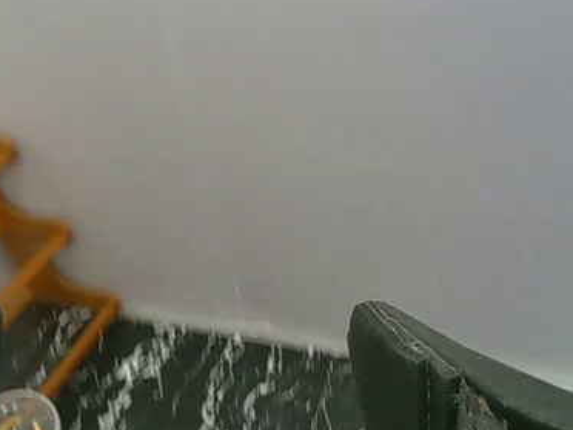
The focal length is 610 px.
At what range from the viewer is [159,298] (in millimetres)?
891

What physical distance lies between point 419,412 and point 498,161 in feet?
1.81

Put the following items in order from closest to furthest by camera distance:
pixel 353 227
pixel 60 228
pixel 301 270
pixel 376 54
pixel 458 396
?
pixel 458 396
pixel 376 54
pixel 353 227
pixel 301 270
pixel 60 228

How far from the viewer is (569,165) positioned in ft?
1.99

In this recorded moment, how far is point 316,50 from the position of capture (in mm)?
602

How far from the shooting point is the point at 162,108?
690mm

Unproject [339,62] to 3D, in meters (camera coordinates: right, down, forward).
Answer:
(0.049, -0.147, 0.604)

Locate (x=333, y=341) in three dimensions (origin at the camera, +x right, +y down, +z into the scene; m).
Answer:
(0.061, 0.169, 0.819)

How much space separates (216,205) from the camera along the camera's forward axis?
757 mm

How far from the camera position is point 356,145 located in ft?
2.15

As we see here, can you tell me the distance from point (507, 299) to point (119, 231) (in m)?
0.50

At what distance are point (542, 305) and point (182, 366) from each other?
0.45m

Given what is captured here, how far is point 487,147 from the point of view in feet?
2.02

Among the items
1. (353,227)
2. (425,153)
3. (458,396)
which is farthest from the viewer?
(353,227)

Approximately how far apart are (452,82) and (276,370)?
1.382 feet

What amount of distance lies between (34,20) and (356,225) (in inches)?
17.03

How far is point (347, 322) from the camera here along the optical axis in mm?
806

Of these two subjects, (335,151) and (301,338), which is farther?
(301,338)

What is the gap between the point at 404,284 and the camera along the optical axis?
29.32 inches

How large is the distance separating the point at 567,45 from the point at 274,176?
0.31 m

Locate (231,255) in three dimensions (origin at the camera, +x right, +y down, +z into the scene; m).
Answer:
(-0.073, 0.053, 0.799)

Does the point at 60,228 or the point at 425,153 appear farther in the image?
the point at 60,228
